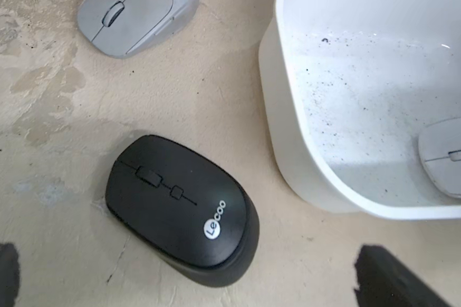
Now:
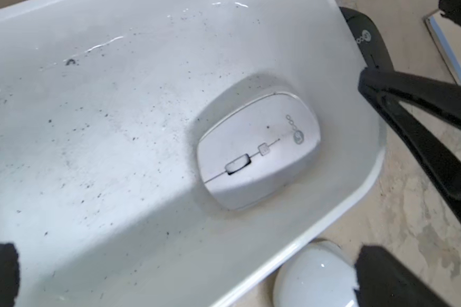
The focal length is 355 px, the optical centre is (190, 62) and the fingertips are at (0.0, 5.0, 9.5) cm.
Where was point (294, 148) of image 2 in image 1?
out of view
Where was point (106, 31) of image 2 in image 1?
[353, 27]
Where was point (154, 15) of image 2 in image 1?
[388, 31]
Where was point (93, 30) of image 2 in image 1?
[348, 23]
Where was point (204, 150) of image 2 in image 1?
[426, 136]
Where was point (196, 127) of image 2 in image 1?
[414, 123]
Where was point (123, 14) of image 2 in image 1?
[370, 17]
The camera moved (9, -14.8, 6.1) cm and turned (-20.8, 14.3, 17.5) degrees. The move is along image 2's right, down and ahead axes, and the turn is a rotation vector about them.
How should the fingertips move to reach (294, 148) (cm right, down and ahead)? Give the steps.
Same point in image 1: out of view, so can't triangulate
Estimated depth ≈ 23.1 cm
Right of the camera ≈ 6.8 cm
Down from the camera ≈ 5.3 cm
From the fingertips = (right, down, depth) − fingertips = (6.8, 5.3, 23.1) − (0.0, 5.0, 9.5) = (6.8, 0.3, 13.6) cm
Between the fingers? no
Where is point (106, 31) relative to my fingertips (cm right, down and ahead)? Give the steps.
Same point in image 1: (353, 27)
Lens distortion: small
With the camera's turn undone = (353, 27) rotated by (20.8, -14.3, -17.5) degrees = (230, -143)
Parallax in y = -143 − 31 = -174 px
Pixels from centre = -143 − 62 = -205 px
Depth = (focal length × move down − pixels from centre × move ahead) ÷ parallax = (355 × (-14.8) − (-205) × 6.1) ÷ (-174) = (-5254 − (-1250.5)) ÷ (-174) = -4003.5 ÷ (-174) = 23.0 cm
Right of the camera = (x − centre x) × depth ÷ focal length = (106 − 190) × 23.0 ÷ 355 = -5.4 cm
Down from the camera = (y − centre y) × depth ÷ focal length = (31 − 62) × 23.0 ÷ 355 = -2.0 cm
From the fingertips = (right, down, depth) − fingertips = (-5.4, -2.0, 23.0) − (0.0, 5.0, 9.5) = (-5.4, -7.0, 13.5) cm
Between the fingers? no
